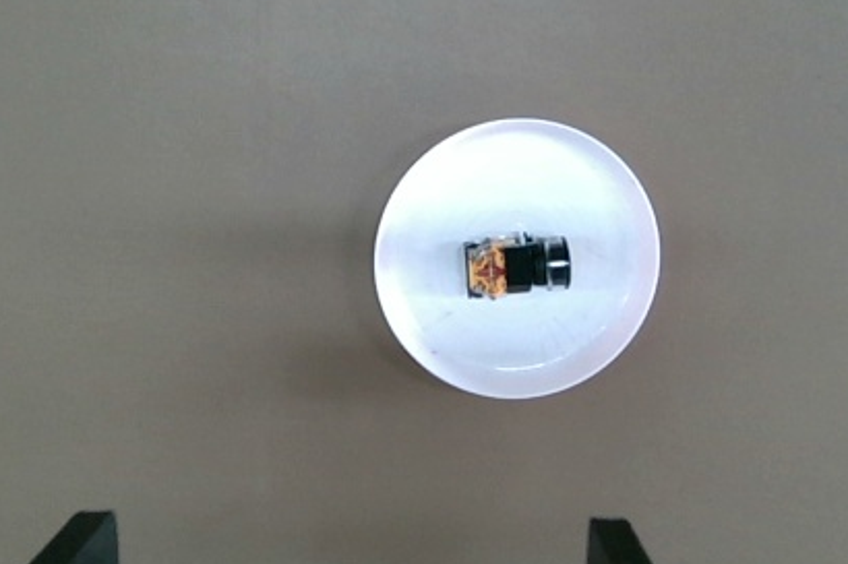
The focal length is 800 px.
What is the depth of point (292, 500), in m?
0.562
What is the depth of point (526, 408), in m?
0.553
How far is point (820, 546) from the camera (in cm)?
57.6
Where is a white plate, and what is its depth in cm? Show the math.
Position in the image: (505, 176)
Edges: (375, 259), (658, 259)
Span in pixels = 658 − 375 = 283 px
Real span ≈ 18.3 cm
Distance = focal length × real span ÷ span in pixels = 800 × 18.3 ÷ 283 = 51.7 cm
